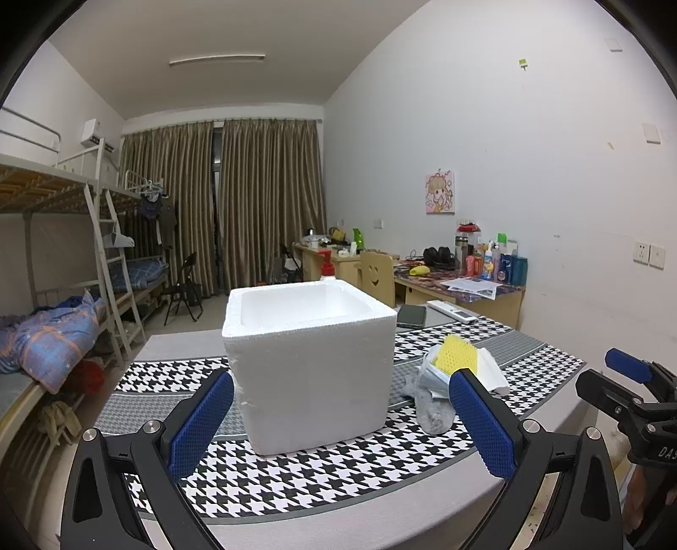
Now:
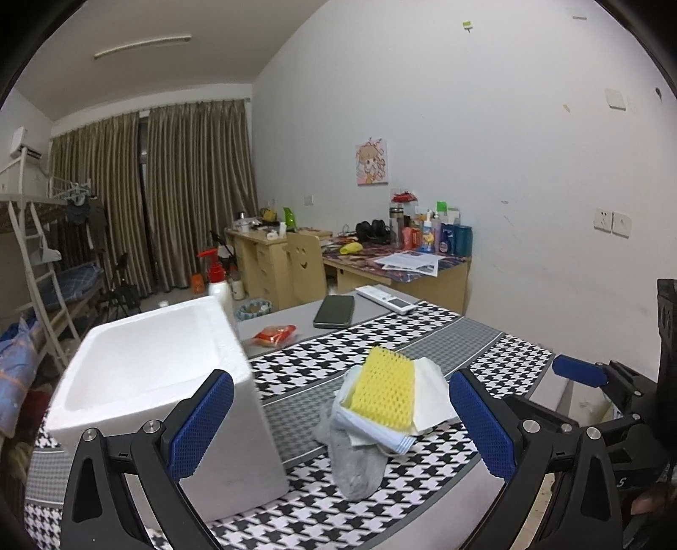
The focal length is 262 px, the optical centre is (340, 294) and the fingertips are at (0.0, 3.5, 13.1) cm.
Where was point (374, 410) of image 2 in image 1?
[452, 370]
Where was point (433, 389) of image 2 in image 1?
[490, 369]
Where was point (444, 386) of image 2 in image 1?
[498, 369]
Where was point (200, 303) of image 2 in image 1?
[327, 283]
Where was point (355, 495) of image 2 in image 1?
[434, 430]
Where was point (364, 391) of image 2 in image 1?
[443, 359]
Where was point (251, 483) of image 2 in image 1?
[368, 405]
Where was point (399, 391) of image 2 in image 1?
[467, 364]
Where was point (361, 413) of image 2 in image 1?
[443, 370]
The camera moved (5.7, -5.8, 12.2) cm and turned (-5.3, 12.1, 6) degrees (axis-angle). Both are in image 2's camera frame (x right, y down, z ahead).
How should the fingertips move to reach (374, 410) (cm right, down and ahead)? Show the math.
In image 1: (452, 370)
Lens distortion: small
With the camera's turn undone = (452, 370) rotated by (5.3, -12.1, -6) degrees = (395, 332)
Disparity in y = 332 - 410 = -78 px
Pixels from centre = 332 - 294 = 38 px
Depth = (focal length * move down - pixels from centre * move ahead) / disparity = (262 * (-5.8) - 38 * 12.2) / (-78) = (-1519.6 - 463.6) / (-78) = -1983.2 / (-78) = 25.4 cm
Right of the camera: about 3.6 cm
Down from the camera: about 12.1 cm
From the fingertips = (right, down, depth) - fingertips = (3.6, 12.1, 25.4) - (0.0, 3.5, 13.1) = (3.6, 8.6, 12.3) cm
Between the fingers? no
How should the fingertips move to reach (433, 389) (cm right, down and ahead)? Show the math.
In image 1: (490, 369)
Lens distortion: significant, but it mostly cancels in the depth
With the camera's turn undone = (490, 369) rotated by (5.3, -12.1, -6) degrees = (427, 326)
Disparity in y = 326 - 389 = -63 px
Pixels from centre = 326 - 294 = 32 px
Depth = (focal length * move down - pixels from centre * move ahead) / disparity = (262 * (-5.8) - 32 * 12.2) / (-63) = (-1519.6 - 390.4) / (-63) = -1910 / (-63) = 30.3 cm
Right of the camera: about 11.8 cm
Down from the camera: about 12.2 cm
From the fingertips = (right, down, depth) - fingertips = (11.8, 12.2, 30.3) - (0.0, 3.5, 13.1) = (11.8, 8.7, 17.2) cm
Between the fingers? no
